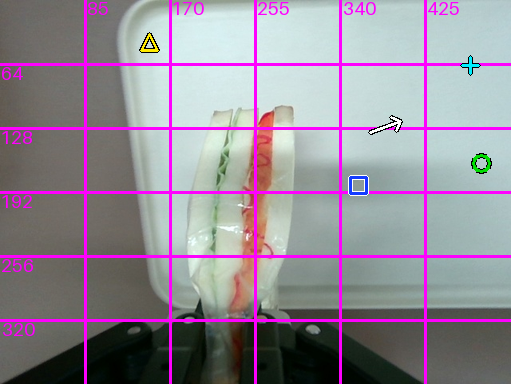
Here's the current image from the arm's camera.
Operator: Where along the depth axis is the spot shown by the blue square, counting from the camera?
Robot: The scene depth at the spot shown by the blue square is 10.5 in.
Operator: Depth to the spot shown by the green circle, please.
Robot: From where the picture was taken, the spot shown by the green circle is about 10.2 in away.
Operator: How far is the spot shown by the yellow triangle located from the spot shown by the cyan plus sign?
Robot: Between the spot shown by the yellow triangle and the spot shown by the cyan plus sign, the distance is 9.9 in.
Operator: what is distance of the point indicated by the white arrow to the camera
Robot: The depth of the point indicated by the white arrow is 9.9 in.
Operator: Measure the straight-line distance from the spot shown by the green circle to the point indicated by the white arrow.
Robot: The distance from the spot shown by the green circle to the point indicated by the white arrow is 3.1 in.
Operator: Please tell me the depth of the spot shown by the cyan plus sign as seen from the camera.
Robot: The distance from the camera to the spot shown by the cyan plus sign is 9.4 in.
